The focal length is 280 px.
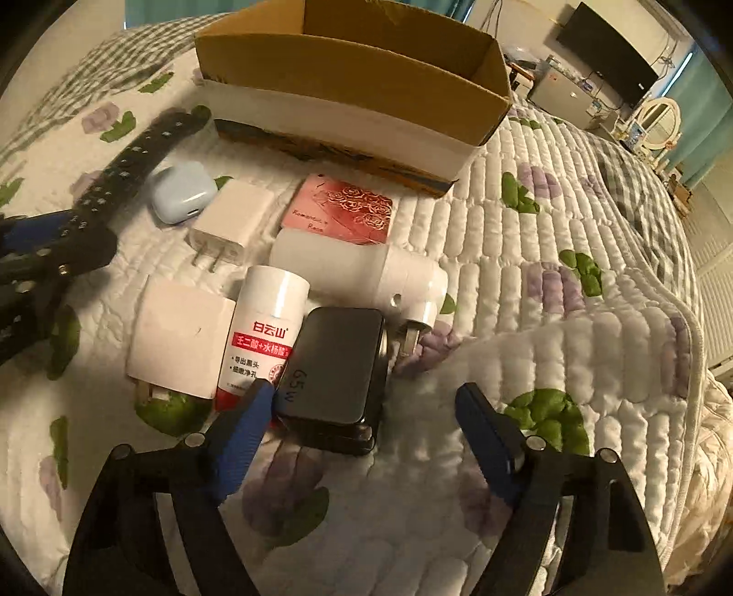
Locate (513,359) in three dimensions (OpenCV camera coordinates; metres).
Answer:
(0.064, 0.022, 0.109)

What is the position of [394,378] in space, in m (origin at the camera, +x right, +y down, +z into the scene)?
(0.016, 0.040, 0.157)

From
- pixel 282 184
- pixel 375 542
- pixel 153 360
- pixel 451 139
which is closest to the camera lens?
pixel 375 542

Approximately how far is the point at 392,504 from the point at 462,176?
0.25m

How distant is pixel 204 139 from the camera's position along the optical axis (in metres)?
0.20

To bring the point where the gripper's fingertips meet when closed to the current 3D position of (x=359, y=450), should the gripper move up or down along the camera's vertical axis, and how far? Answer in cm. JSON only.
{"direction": "down", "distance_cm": 2.7}

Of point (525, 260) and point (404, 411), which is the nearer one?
point (404, 411)

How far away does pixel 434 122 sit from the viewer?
145mm

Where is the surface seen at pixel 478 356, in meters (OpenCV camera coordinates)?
(0.052, 0.022, 0.122)

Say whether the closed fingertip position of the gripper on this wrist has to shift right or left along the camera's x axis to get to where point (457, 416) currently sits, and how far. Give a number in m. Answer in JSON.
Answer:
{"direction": "right", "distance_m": 0.035}

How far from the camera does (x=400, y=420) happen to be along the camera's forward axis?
12.3 centimetres

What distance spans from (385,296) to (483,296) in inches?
2.83

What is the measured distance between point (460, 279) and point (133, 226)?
8.99 inches

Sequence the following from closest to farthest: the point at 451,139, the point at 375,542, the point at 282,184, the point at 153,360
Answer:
the point at 375,542
the point at 153,360
the point at 451,139
the point at 282,184

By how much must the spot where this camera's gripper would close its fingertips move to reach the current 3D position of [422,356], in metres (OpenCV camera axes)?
(0.032, -0.008, 0.033)

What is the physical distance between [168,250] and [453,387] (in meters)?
0.17

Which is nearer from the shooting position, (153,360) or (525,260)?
(153,360)

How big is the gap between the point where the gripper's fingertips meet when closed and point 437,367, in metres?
0.04

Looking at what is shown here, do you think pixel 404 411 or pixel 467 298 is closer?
pixel 404 411

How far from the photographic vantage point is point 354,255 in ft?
0.49

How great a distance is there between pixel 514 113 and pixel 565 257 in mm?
249

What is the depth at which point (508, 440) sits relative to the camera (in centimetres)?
7.1

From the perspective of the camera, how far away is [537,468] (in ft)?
0.19

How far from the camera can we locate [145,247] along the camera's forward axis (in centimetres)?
13.5

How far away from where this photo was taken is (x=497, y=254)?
184 mm

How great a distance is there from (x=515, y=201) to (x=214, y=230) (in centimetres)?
22.6

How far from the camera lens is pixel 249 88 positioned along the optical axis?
0.14m
